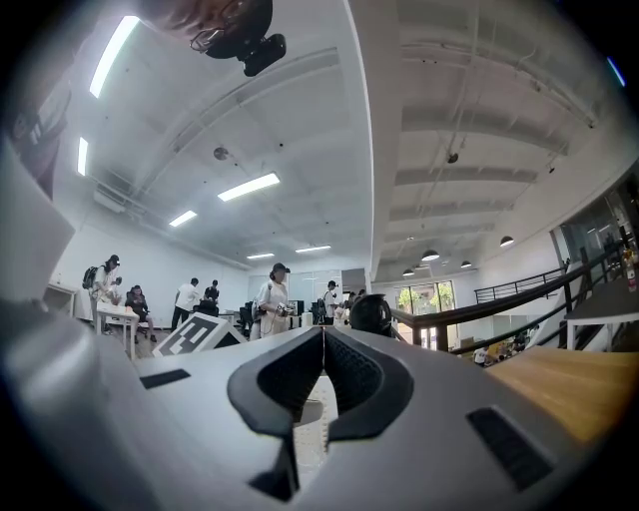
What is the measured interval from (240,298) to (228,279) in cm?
95.8

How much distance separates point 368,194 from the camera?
371.8 cm

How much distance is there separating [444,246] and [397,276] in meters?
2.803

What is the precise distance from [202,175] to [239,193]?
5.295ft

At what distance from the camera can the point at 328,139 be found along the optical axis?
230.5 centimetres

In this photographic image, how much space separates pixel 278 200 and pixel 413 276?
19.932 feet

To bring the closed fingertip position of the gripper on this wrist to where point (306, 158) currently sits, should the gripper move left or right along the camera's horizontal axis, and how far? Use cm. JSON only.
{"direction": "left", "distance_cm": 30.3}

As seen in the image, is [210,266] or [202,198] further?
[210,266]

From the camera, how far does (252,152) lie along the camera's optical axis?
2.420m

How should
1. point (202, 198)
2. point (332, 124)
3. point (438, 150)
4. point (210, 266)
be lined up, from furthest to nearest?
point (210, 266)
point (202, 198)
point (438, 150)
point (332, 124)

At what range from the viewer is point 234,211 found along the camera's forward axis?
13.555 ft

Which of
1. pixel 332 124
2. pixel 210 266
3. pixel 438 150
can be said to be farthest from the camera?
pixel 210 266

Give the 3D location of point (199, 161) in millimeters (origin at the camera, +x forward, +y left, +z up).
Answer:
(2334, 2558, 1936)

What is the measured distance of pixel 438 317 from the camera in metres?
0.711

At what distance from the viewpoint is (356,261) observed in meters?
5.869

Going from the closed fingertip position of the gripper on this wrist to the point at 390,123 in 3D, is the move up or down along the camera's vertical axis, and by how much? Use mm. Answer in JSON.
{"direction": "up", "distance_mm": 912}

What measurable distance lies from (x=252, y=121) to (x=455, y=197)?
18.196ft

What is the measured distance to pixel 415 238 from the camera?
5585 mm

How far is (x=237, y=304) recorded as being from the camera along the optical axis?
5638 mm

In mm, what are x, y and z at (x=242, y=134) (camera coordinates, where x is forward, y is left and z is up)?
(2027, 1379, 2076)

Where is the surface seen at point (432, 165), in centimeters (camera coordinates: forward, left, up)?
(269.7, -255.0, 203.4)

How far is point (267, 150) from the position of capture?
2430 millimetres

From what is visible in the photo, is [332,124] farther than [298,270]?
No

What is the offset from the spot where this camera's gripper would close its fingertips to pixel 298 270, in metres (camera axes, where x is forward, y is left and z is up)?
(6.207, 0.995, -0.684)

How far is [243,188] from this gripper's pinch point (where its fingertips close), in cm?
267.6

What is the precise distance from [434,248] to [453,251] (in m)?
1.035
